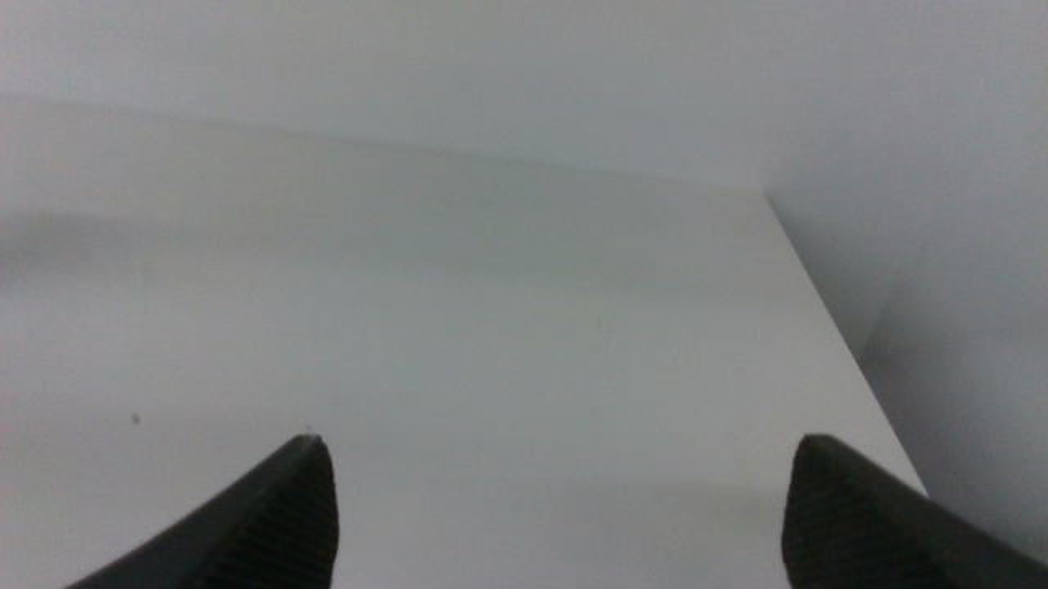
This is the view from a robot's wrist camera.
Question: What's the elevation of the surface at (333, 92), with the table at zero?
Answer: ~46 millimetres

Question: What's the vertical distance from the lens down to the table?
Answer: ~241 millimetres

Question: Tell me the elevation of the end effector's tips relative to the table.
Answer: ~152 millimetres

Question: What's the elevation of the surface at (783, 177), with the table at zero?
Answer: ~19 millimetres

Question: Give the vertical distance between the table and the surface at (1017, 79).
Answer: ~131 millimetres

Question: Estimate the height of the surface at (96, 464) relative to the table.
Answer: ~0 millimetres

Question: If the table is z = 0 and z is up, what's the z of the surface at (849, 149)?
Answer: ~51 millimetres

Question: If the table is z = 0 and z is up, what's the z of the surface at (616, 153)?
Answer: ~23 millimetres

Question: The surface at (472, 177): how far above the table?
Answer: ~0 millimetres

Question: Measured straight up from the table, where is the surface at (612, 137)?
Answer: ~37 millimetres

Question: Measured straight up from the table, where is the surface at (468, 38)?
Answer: ~101 millimetres

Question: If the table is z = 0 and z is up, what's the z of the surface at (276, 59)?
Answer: ~66 millimetres

